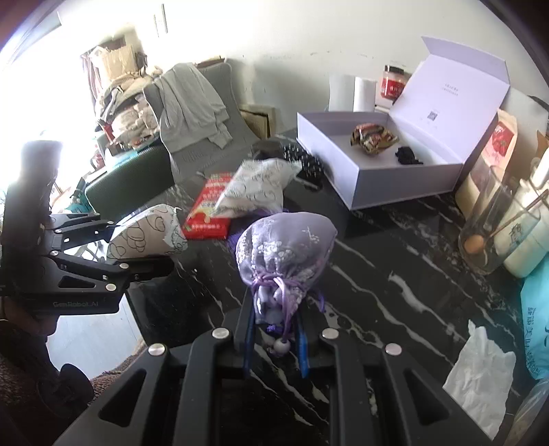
Operator: Compared with the spot at <398, 127>, is the spot at <290, 289> farther from the camera? Answer in JSON.
Robot: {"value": false}
Operator: Compared with the spot at <360, 260>, is the spot at <340, 357> farther from the camera? Answer in JSON.
Robot: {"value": false}
Operator: Compared with the spot at <130, 240>, is the spot at <232, 341> farther from the camera? Answer in JSON.
Robot: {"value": false}
Operator: From the camera, how far is the spot at <380, 280> (millimetres)? Answer in JSON.
Robot: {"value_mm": 184}
